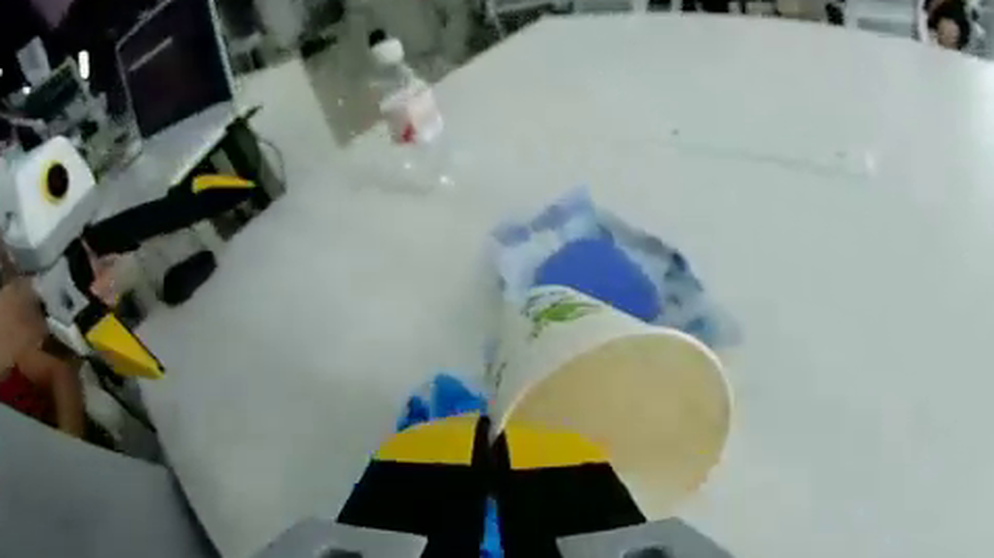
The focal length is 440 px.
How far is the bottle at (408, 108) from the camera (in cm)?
48.1
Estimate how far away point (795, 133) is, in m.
0.40
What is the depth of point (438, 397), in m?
0.24
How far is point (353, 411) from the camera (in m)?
0.29
